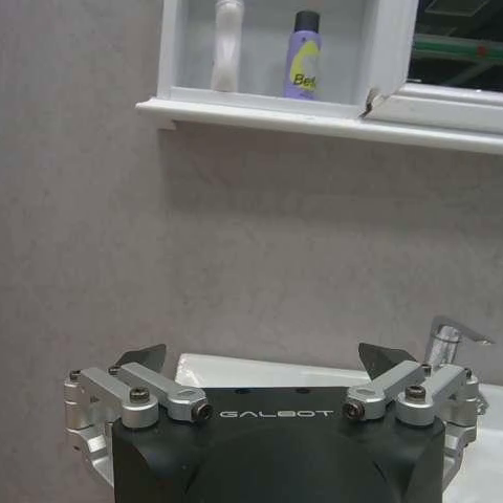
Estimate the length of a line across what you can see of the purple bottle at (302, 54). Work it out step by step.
True size ~ 3.9 cm
Edges: (288, 53), (318, 56)
Apparent size = sqrt((318 - 288)**2 + (56 - 53)**2) = 30 px
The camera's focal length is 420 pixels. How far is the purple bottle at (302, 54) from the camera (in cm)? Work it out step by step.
Depth = focal length * true size / apparent size = 420 * 3.9 / 30 = 54.6 cm
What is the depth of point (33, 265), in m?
0.684
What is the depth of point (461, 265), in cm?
66.7
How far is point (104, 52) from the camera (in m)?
0.637
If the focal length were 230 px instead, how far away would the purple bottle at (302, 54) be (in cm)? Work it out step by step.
Depth = focal length * true size / apparent size = 230 * 3.9 / 30 = 29.9 cm
